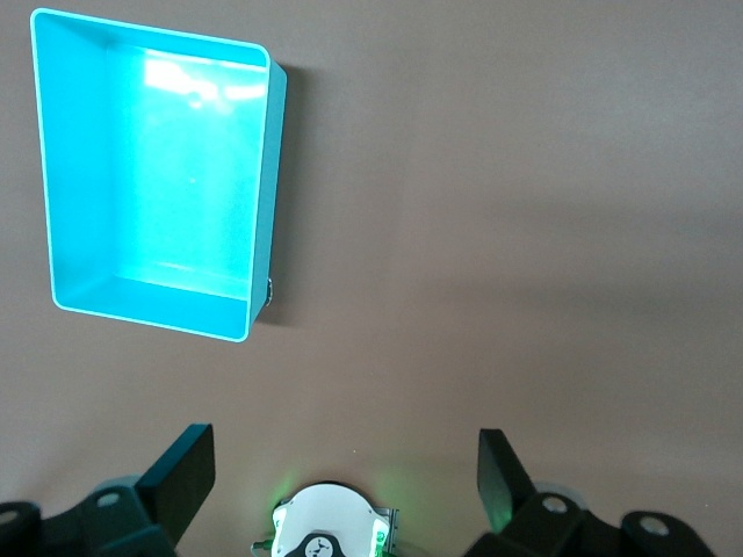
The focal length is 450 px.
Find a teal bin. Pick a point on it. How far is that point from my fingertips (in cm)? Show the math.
Where the fingertips would meet: pixel (346, 453), depth ≈ 16.4 cm
Teal bin: pixel (261, 186), depth ≈ 50.1 cm
Ahead = object depth − fingertip depth = 50.1 − 16.4 = 33.7 cm
Right of the fingertips ≈ -11.6 cm
Down from the fingertips ≈ -17.1 cm
Straight-line distance = √(ahead² + right² + down²) = √(33.7² + (-11.6)² + (-17.1)²) = 39.5 cm
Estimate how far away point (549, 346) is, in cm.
61.2
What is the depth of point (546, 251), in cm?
57.2
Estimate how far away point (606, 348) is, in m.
0.61
